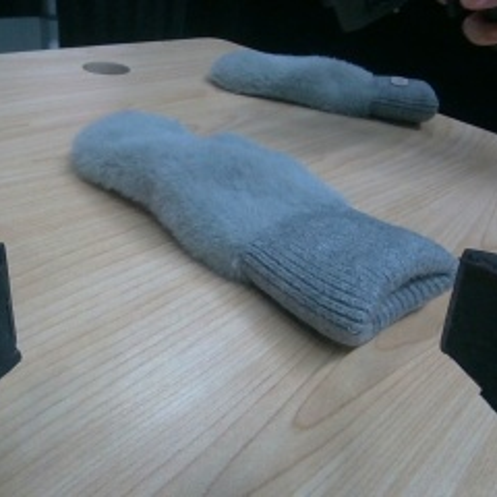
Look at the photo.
At its longest, the mitten seen at column 257, row 220 measures roughly 0.206 m.
